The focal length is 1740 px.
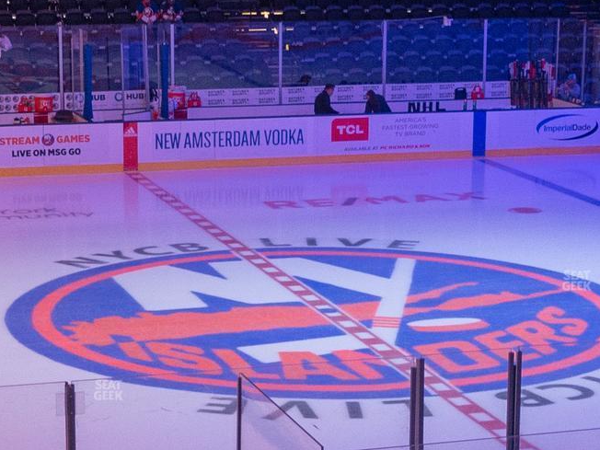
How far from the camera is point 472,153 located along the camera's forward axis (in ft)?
97.3

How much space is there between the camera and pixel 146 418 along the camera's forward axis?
953 cm

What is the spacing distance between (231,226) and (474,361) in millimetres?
7592

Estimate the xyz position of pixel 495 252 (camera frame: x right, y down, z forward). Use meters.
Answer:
(2.35, 0.33, 20.81)

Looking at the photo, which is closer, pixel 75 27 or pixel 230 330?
pixel 230 330

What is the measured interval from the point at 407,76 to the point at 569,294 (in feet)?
41.8

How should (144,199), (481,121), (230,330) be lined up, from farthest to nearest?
(481,121), (144,199), (230,330)

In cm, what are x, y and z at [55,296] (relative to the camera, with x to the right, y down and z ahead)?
(-256, 76, 1830)

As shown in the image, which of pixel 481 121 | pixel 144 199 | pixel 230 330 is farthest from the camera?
pixel 481 121

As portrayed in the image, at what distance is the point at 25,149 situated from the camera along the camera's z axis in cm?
2724

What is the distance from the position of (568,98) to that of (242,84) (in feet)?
19.2

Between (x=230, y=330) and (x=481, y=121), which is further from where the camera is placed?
(x=481, y=121)

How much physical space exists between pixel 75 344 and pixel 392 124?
1385cm

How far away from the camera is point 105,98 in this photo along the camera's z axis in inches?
1150

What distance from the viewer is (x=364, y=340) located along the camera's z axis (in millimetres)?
16427

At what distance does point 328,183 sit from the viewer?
87.0ft

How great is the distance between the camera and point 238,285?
62.1ft

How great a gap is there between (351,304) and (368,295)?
457mm

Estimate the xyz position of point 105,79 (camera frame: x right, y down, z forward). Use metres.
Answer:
(-3.24, -2.41, 29.16)

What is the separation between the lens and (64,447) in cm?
884

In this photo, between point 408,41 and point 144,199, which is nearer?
point 144,199

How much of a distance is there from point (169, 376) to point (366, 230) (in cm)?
790

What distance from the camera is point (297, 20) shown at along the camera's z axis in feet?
100
